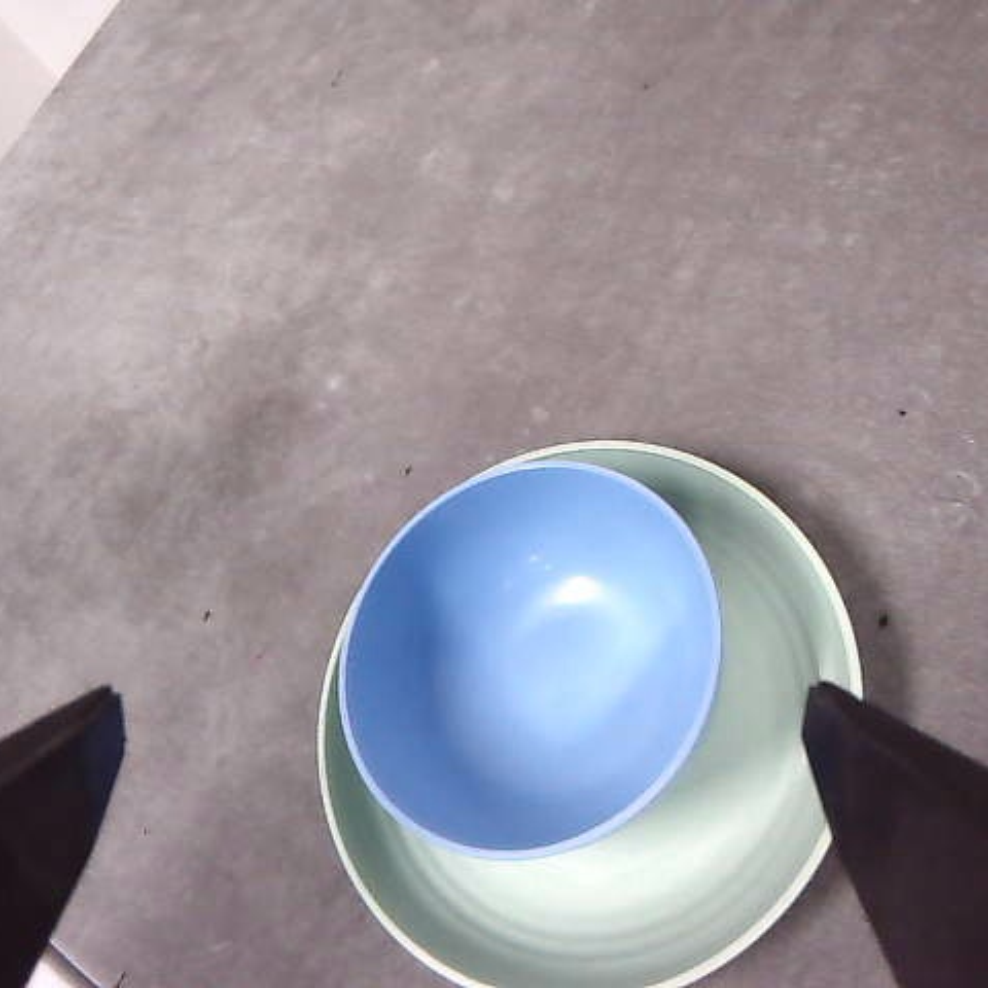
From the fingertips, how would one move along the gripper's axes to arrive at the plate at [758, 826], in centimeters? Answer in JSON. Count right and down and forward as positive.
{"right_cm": 9.6, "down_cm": 14.0, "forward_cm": 14.0}
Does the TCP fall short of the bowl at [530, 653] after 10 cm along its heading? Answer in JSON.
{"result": true}
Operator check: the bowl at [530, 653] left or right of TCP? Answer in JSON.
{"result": "right"}
